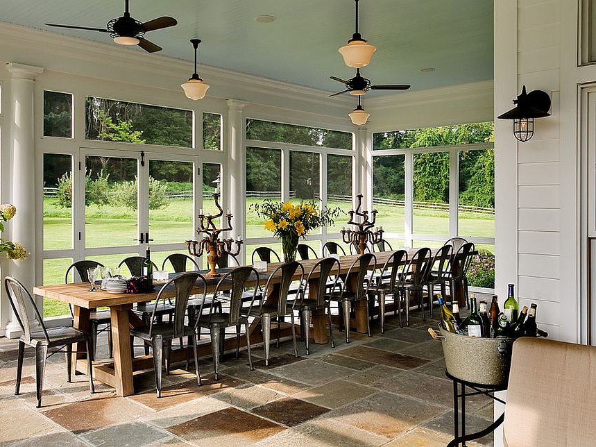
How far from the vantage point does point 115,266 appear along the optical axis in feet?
22.8

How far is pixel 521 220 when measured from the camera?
3126 millimetres

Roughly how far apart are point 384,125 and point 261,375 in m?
6.41

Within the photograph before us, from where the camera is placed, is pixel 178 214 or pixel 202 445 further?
pixel 178 214

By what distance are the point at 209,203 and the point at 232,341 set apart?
115 inches

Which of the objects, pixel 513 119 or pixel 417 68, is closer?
pixel 513 119

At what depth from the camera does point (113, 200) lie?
22.7 feet

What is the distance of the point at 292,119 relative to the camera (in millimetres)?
9149

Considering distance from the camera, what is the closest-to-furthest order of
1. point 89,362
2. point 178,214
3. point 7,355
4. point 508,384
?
point 508,384 → point 89,362 → point 7,355 → point 178,214

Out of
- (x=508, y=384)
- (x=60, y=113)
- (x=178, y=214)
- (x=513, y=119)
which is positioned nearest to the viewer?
(x=508, y=384)

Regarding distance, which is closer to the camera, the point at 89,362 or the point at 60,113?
the point at 89,362

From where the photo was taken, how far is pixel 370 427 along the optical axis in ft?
12.0

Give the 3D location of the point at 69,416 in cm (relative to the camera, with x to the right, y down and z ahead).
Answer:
(-151, 127, 380)

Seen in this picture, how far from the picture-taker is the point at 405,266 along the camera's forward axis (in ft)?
23.9

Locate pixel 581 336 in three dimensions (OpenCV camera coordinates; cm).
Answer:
(142, 57, 294)

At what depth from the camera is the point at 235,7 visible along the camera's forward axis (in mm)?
5242

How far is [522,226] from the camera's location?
3122 mm

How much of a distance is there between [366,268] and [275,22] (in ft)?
8.57

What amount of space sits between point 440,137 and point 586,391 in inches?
302

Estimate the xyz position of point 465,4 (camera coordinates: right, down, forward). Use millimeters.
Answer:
(1487, -1940, 5187)

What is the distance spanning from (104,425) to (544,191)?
9.70 feet

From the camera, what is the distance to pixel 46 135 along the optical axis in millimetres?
6278

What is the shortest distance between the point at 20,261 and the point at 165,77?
2859 millimetres
